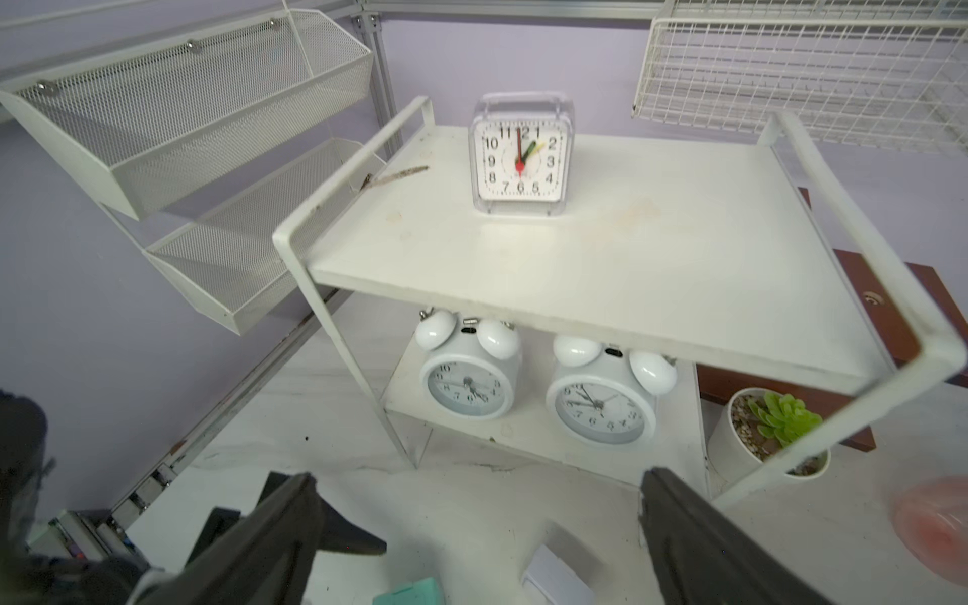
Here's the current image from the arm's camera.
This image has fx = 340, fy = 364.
(1) Grasp planning: width of the white clock @ x=522, y=127? (in mm) Digits only.
Solution: 58
(2) Along the viewing direction, how far away is the white clock @ x=522, y=127? (in mm) Digits only.
Solution: 190
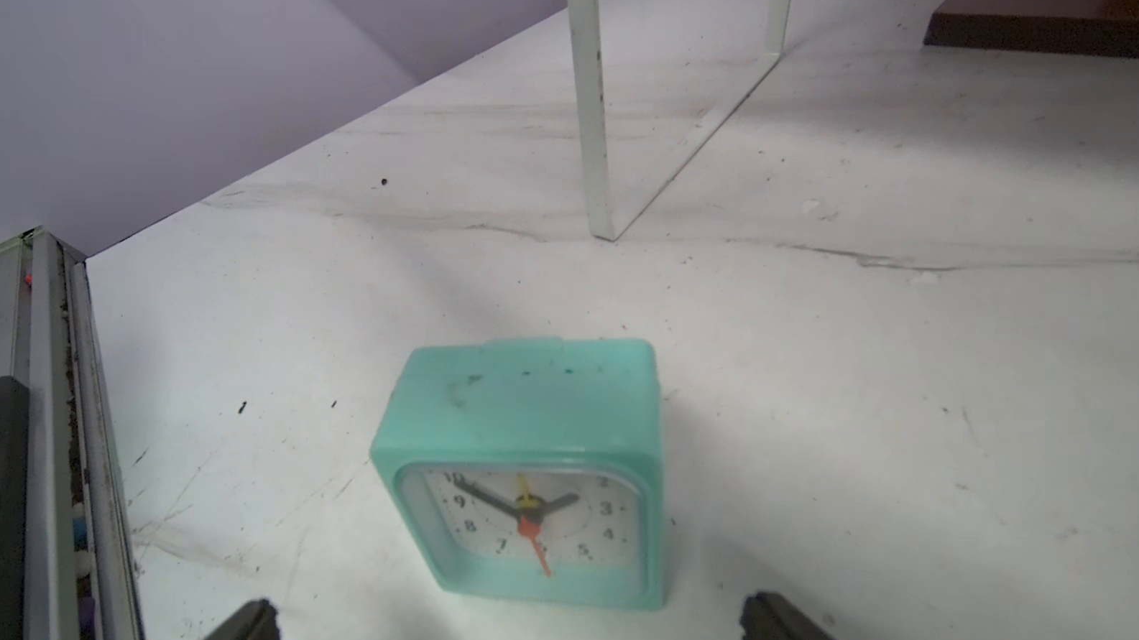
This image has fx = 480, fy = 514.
(3) Grasp planning: width of the mint-green square clock @ x=518, y=451? (in mm) Digits only.
Solution: 58
(4) Along the viewing direction, how far away is the mint-green square clock @ x=518, y=451? (in mm) Digits only.
Solution: 92
